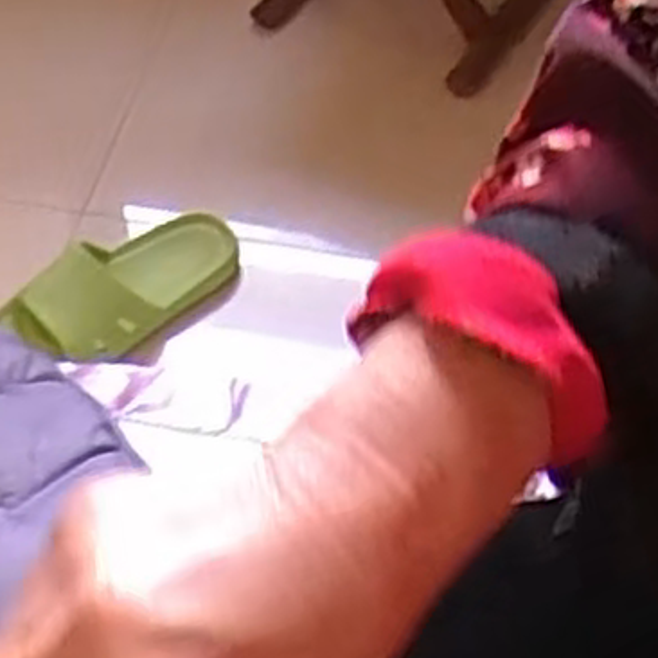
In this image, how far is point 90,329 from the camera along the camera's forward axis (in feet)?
3.483

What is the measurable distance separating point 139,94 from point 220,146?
0.163 meters

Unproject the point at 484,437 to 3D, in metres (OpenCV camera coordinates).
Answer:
(0.038, 0.026, 0.318)

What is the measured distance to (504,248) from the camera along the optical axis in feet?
1.112

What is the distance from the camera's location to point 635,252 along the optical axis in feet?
1.116

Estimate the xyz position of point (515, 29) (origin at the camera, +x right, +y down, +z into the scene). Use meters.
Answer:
(0.193, -0.310, 1.346)

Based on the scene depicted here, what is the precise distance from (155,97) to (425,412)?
1.185 m

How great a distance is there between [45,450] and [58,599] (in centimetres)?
18.2

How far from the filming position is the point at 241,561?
30.0cm

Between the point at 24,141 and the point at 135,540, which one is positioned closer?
the point at 135,540

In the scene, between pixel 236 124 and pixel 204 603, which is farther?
pixel 236 124

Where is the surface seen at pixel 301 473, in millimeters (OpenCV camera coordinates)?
(-7, 35, 319)

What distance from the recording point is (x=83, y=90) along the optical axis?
1.430 metres

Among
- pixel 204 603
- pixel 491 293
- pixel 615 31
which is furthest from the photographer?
pixel 615 31

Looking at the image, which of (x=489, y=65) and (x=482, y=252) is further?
(x=489, y=65)

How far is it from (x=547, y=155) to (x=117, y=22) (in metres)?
1.113

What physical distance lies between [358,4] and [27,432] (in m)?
1.105

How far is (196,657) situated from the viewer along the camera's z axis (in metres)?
0.285

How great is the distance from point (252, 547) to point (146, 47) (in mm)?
1198

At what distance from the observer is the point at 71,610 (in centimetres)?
29.4

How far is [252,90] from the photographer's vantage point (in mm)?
1533

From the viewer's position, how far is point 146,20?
142.2cm

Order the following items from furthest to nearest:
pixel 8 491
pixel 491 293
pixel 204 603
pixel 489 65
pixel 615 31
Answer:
1. pixel 489 65
2. pixel 8 491
3. pixel 615 31
4. pixel 491 293
5. pixel 204 603
